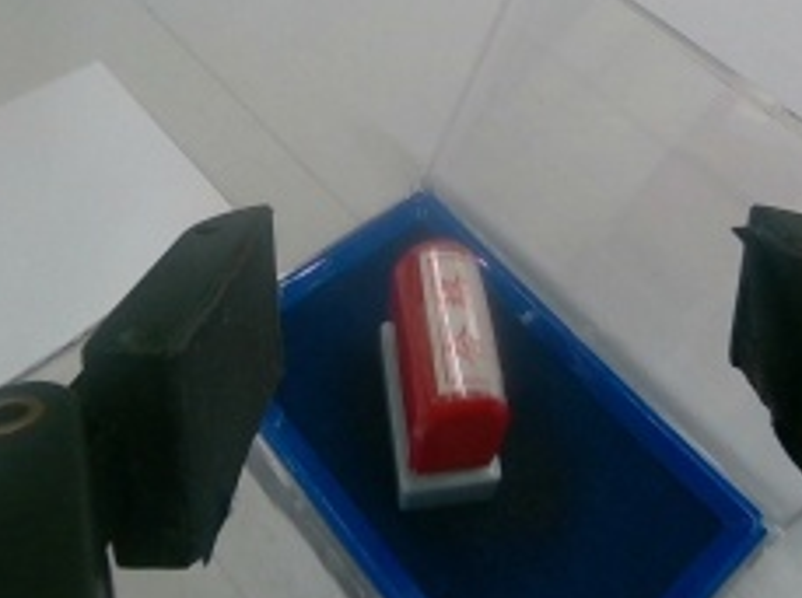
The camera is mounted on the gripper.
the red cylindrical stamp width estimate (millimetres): 19
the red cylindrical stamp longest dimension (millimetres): 49
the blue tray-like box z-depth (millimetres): 183
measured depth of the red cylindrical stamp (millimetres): 158
